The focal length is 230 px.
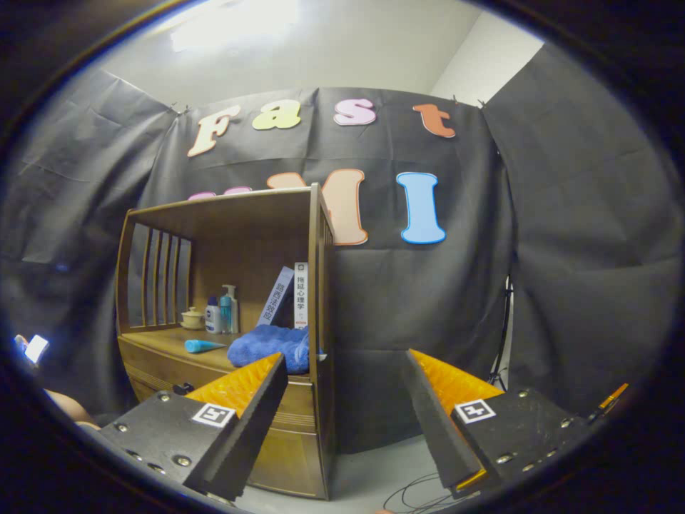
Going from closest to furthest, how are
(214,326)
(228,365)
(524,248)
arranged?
(228,365)
(214,326)
(524,248)

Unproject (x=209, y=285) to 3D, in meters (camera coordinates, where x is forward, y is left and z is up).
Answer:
(0.771, 0.500, -0.119)

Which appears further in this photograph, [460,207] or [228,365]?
[460,207]

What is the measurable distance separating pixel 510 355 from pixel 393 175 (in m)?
0.982

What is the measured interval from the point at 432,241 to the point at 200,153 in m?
1.092

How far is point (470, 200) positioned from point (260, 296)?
895 mm

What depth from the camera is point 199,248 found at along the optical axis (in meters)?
0.798

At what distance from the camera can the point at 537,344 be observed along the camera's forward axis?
61.2cm

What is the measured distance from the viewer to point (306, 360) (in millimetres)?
360

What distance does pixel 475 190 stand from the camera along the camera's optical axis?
0.809m

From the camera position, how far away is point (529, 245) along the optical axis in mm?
716

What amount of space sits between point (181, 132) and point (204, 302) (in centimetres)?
104.2

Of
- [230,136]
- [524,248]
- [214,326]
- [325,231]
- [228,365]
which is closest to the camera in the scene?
[228,365]

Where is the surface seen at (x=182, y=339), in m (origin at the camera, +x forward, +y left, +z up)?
(0.512, 0.460, -0.263)

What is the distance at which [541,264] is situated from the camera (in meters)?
0.651

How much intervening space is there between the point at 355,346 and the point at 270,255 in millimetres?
459

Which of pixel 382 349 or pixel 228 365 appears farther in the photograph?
pixel 382 349

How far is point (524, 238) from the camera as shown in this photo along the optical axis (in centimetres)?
74.7

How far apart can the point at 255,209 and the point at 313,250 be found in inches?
9.11

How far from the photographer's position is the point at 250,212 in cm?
54.2

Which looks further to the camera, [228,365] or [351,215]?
[351,215]

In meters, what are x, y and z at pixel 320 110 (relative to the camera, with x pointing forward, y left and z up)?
(0.884, 0.108, 0.788)

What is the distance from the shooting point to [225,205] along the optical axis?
490 millimetres
